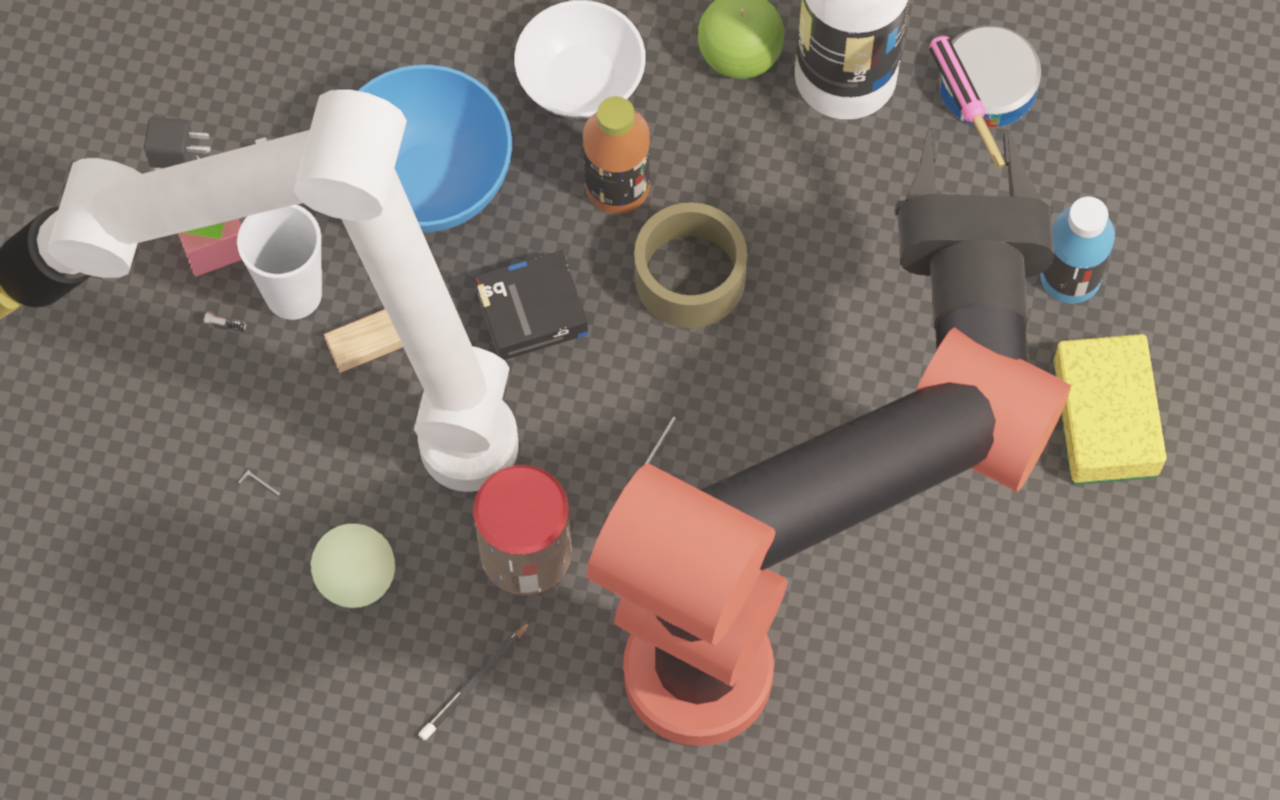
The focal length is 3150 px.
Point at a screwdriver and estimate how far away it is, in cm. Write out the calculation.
Position in the image: (964, 92)
Edge pixels: (937, 38), (1001, 167)
Apparent size = √((1001 − 937)² + (167 − 38)²) = 144 px
Physical size ≈ 12.0 cm
Distance from the camera = focal length × physical size ÷ apparent size = 3150 × 12.0 ÷ 144 = 262.5 cm
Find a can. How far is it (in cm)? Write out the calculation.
Position in the image: (996, 73)
Edge pixels: (985, 25), (1022, 116)
Apparent size = √((1022 − 985)² + (116 − 25)²) = 98 px
Physical size ≈ 8.6 cm
Distance from the camera = focal length × physical size ÷ apparent size = 3150 × 8.6 ÷ 98 = 276.4 cm
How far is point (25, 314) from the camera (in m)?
2.643
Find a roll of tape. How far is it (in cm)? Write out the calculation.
Position in the image: (694, 226)
Edge pixels: (690, 203), (690, 327)
Apparent size = 327 − 203 = 124 px
Physical size ≈ 10.3 cm
Distance from the camera = focal length × physical size ÷ apparent size = 3150 × 10.3 ÷ 124 = 261.7 cm
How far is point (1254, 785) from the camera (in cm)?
248.7
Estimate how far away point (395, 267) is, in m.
2.227
